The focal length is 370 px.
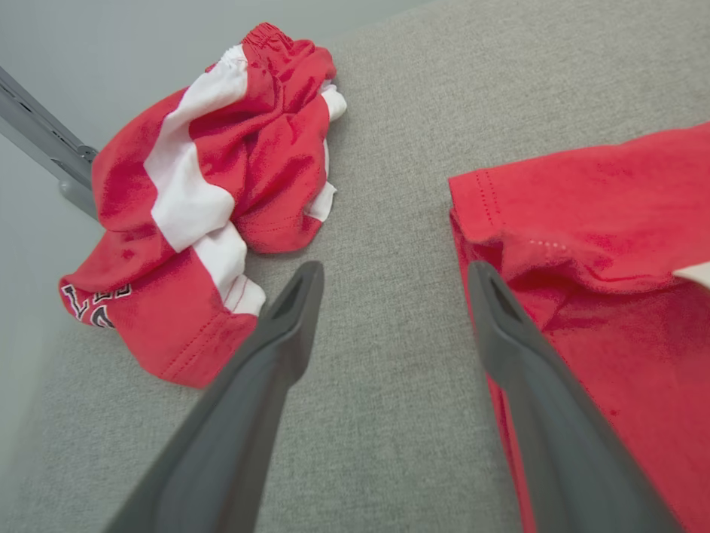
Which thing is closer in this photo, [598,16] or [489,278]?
[489,278]

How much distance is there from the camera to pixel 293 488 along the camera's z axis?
14.9 centimetres

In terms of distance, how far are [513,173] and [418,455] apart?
123 millimetres

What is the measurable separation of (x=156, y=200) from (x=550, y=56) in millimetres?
243

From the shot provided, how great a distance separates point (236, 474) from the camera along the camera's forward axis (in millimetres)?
60

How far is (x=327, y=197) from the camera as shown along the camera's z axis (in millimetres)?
210

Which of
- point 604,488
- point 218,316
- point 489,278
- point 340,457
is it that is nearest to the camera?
point 604,488

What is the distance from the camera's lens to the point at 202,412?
65mm

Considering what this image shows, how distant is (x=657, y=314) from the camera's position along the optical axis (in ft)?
0.383

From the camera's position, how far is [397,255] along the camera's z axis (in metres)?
0.179

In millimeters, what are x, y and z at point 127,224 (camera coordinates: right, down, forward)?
(-112, -21, 187)

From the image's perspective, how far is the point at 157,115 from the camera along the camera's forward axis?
19.5cm

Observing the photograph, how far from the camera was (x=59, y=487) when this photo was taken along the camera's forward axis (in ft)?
0.627

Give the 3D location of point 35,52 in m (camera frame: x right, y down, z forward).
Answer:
(-0.540, -0.361, 0.612)

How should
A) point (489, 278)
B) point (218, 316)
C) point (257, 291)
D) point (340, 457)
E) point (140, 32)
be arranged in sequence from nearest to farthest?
point (489, 278), point (340, 457), point (218, 316), point (257, 291), point (140, 32)

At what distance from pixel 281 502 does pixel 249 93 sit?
0.689 ft

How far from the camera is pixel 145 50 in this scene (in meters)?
0.625

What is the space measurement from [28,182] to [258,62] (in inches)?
24.07

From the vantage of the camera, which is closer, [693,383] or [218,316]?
[693,383]

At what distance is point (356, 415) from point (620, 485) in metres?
0.112

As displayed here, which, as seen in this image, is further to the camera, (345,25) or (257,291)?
(345,25)

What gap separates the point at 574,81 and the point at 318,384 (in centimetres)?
21.3

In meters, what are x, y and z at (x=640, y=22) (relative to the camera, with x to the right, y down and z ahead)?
(0.177, -0.151, 0.204)
